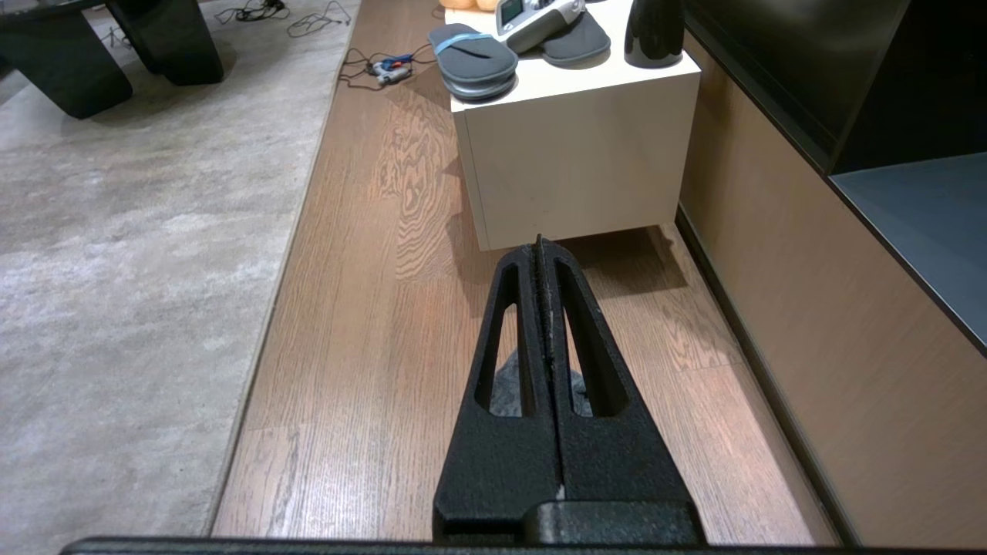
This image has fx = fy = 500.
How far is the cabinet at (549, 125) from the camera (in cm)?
78.8
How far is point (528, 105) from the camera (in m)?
0.742
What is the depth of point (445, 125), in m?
1.494
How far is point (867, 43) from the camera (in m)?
0.498
